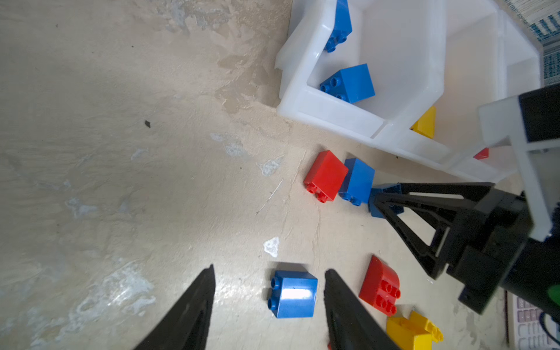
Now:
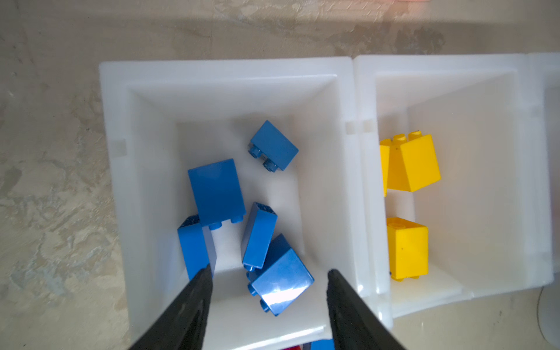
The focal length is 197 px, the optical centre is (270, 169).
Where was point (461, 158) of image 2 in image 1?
[458, 72]
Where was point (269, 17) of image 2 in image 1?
out of view
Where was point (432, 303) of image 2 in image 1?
[437, 150]
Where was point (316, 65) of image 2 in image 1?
out of view
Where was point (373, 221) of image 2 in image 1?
[440, 30]
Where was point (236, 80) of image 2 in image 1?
out of view
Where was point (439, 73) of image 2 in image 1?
out of view
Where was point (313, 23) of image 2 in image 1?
out of view
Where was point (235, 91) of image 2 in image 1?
out of view
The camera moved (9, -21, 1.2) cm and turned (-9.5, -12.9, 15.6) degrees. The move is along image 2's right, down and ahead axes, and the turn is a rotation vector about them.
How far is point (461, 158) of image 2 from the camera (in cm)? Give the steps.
Same point in image 1: (458, 72)
Lens distortion: small, but non-square pixels can throw off triangulation
Estimated depth ≈ 15.6 cm
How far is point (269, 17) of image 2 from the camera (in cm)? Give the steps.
Same point in image 1: out of view, so can't triangulate
Estimated depth ≈ 17.6 cm
